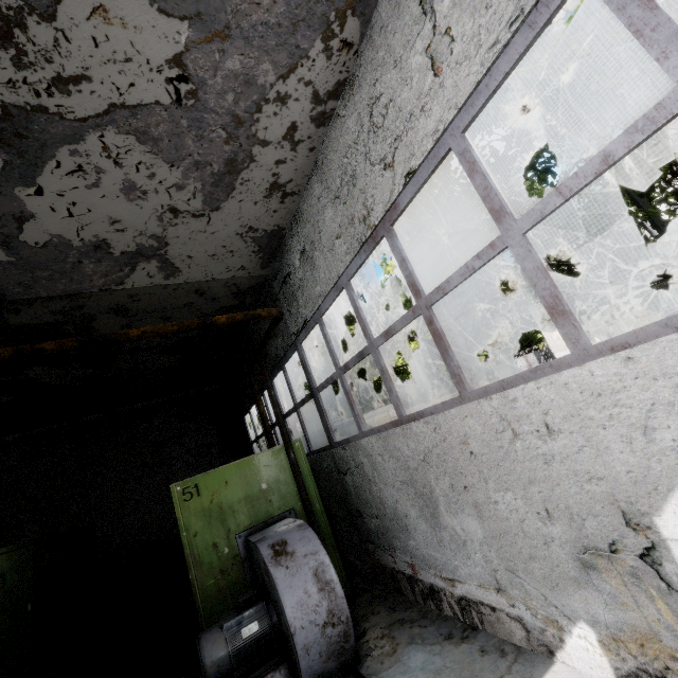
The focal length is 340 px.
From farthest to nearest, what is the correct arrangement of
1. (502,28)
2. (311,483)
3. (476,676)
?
1. (311,483)
2. (476,676)
3. (502,28)

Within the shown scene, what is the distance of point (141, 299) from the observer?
23.8 feet

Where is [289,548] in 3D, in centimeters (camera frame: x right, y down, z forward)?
(-59, 249, 403)

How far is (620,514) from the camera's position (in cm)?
263

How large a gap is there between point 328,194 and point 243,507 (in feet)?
16.2

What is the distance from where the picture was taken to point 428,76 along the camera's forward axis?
3.36 metres

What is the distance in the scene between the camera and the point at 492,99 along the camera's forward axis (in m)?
2.97

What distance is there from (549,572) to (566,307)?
8.39 ft

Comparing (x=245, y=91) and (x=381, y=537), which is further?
(x=381, y=537)

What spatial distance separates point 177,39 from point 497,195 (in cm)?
350

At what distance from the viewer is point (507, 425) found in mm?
3336

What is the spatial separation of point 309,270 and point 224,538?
4.52 meters

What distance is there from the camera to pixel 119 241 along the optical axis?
554cm

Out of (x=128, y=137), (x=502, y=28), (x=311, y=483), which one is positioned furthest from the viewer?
(x=311, y=483)

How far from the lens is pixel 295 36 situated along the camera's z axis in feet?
12.3

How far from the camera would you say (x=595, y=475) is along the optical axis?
2.73 meters

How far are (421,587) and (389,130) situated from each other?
6379mm

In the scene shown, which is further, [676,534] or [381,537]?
[381,537]

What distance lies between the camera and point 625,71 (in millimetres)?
5996

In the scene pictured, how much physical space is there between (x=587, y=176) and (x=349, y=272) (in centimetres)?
331

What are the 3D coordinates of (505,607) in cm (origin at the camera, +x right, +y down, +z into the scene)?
(187, 301, 380)

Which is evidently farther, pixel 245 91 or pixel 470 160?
pixel 245 91

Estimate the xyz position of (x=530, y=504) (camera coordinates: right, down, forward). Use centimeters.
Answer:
(186, 161, 329)
